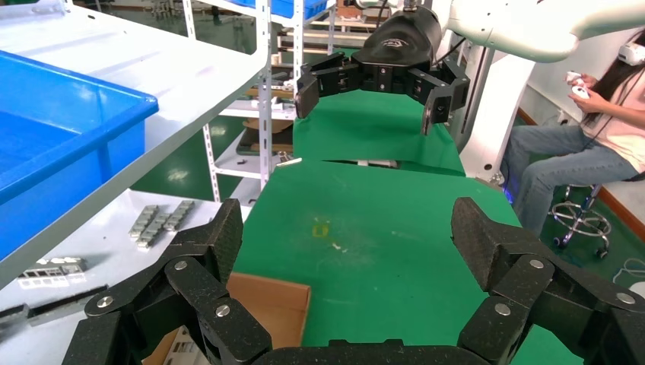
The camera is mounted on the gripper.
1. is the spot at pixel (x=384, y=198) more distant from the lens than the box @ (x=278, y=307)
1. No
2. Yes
2.
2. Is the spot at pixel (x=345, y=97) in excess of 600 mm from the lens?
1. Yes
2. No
1.
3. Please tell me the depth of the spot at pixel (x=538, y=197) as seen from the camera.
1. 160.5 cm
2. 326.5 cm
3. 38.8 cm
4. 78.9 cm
1.
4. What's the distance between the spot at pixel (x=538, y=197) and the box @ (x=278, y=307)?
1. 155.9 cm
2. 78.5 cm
1.
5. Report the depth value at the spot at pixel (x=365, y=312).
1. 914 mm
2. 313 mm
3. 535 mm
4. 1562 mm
3.
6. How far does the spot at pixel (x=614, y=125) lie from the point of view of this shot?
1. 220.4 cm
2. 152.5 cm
2.
